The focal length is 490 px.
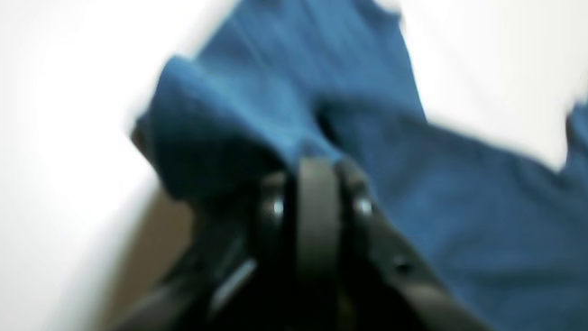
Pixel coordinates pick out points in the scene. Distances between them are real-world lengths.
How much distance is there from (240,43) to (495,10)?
23.7cm

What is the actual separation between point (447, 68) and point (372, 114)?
9.2 cm

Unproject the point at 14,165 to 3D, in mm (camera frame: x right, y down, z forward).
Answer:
(-118, 1, 209)

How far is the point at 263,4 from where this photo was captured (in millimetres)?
293

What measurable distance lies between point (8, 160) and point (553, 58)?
15.81 inches

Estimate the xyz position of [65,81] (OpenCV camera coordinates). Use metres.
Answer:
(-0.106, -0.038, 0.233)

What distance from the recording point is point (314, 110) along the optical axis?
0.906 ft

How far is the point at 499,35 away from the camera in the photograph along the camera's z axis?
15.44 inches

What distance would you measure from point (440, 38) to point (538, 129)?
10.0cm

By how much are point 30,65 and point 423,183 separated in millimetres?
212

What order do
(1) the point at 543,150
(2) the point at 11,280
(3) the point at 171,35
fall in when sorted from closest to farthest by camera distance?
(2) the point at 11,280 → (3) the point at 171,35 → (1) the point at 543,150

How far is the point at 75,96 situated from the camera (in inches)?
9.13

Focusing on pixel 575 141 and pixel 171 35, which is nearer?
pixel 171 35

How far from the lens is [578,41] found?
1.458 ft

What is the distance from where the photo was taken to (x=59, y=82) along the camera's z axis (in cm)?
23.2

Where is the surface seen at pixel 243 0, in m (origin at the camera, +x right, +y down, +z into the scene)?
(-0.028, -0.093, 0.292)

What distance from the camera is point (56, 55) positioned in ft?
0.78

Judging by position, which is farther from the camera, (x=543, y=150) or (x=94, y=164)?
(x=543, y=150)

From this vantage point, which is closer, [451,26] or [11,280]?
[11,280]

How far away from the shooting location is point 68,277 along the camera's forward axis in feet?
0.65

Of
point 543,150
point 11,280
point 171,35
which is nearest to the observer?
point 11,280

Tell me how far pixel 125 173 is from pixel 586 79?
39.0cm

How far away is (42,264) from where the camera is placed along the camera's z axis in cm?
19.7
